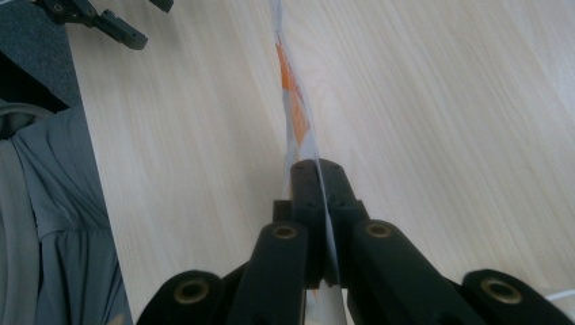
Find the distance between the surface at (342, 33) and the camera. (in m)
Depth: 0.327 meters.
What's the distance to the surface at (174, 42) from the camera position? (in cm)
33.9 centimeters from the camera.
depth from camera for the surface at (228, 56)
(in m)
0.331 meters from the camera.
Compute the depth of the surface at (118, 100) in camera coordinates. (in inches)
12.9 inches from the camera.
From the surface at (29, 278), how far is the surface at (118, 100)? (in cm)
21.4 centimeters
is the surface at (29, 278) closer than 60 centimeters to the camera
Yes.
